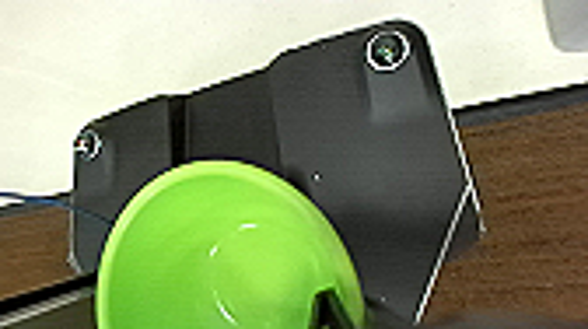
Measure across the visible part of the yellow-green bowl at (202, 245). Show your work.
True size ≈ 11.5 cm
Opposite edges: (106, 245), (344, 245)
Apparent size = 344 - 106 = 238 px
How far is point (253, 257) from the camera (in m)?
0.170
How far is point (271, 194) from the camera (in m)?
0.150
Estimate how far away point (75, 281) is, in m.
0.287
